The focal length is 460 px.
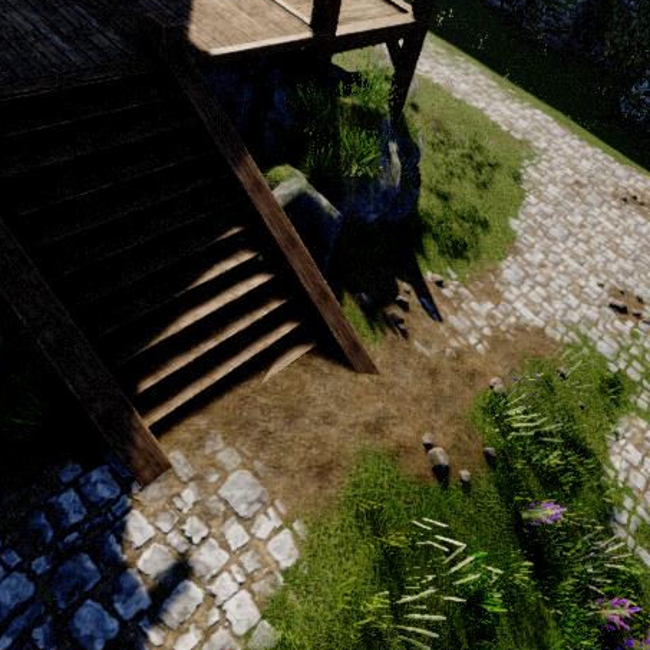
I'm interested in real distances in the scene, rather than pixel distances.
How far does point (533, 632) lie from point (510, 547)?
1.10m

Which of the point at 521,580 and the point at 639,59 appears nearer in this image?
the point at 521,580

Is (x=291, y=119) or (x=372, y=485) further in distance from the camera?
(x=291, y=119)

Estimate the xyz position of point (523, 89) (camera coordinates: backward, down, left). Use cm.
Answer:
(-1784, -977, -824)

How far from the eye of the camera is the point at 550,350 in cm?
991

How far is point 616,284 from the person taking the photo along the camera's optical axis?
11.6m

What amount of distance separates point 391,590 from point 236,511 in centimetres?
203

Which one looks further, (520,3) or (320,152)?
(520,3)

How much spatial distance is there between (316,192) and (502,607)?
659cm

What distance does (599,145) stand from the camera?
1619 cm

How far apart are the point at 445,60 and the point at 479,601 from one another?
1908 centimetres

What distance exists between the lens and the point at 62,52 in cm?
616

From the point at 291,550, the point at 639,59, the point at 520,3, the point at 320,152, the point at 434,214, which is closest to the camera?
the point at 291,550

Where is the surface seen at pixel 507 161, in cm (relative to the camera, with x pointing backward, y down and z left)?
(-1423, -536, -598)

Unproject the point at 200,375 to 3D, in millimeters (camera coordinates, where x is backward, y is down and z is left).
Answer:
(-6001, 616, 1528)

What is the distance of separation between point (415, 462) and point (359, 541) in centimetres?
139

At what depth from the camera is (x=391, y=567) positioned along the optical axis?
556 centimetres

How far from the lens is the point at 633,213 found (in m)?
13.8

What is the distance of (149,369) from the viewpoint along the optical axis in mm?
5738

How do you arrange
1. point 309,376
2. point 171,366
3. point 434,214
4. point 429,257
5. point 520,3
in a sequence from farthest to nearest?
point 520,3, point 434,214, point 429,257, point 309,376, point 171,366

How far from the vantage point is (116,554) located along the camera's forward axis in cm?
490

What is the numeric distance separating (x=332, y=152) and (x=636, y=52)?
73.2ft

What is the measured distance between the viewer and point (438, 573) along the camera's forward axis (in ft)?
19.4
